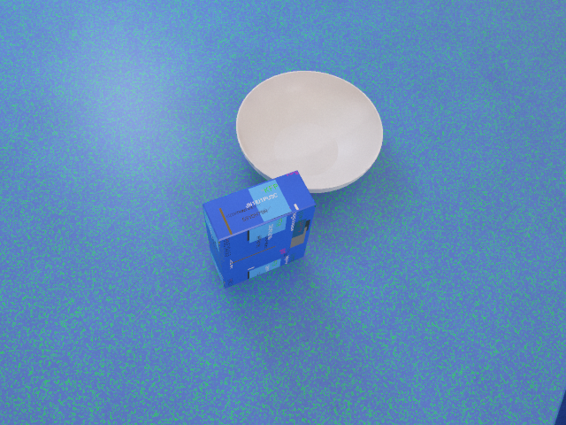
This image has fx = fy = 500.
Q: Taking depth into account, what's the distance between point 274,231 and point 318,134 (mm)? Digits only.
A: 147
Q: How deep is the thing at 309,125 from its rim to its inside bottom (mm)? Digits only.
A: 31
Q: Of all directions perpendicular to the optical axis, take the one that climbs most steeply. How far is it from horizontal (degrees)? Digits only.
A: 28
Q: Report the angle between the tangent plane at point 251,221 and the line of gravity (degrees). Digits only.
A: 89
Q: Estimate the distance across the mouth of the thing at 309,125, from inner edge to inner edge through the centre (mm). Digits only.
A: 115
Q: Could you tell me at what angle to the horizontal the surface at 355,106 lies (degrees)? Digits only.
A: 52
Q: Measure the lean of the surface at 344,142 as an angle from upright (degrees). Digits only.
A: 64
